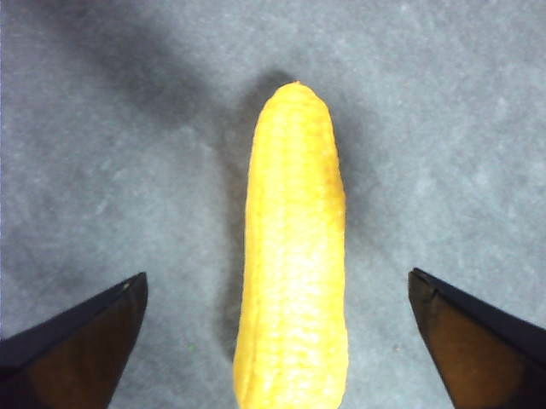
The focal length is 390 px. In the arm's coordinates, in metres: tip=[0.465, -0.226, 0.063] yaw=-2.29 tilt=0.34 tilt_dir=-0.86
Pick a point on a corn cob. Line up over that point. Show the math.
Corn cob: at (294, 256)
Where the gripper would land: (277, 274)
Offset right in the picture ≈ 0.007 m
Offset up in the picture ≈ 0.007 m
Picture right, in the arm's axes = (cos(yaw), sin(yaw)) = (cos(-2.29), sin(-2.29)) = (-0.659, -0.752)
Picture up, in the arm's axes = (-sin(yaw), cos(yaw)) = (0.752, -0.659)
Move = offset right · picture right + offset up · picture up = 0.007 · (-0.659, -0.752) + 0.007 · (0.752, -0.659) = (0.001, -0.010) m
Target = tip + move = (0.465, -0.226) + (0.001, -0.010) = (0.466, -0.236) m
Length of the move = √(0.001² + (-0.010)²) = 0.010 m
Lined up before moving (within 0.02 m)? 0.010 < 0.02, so yes
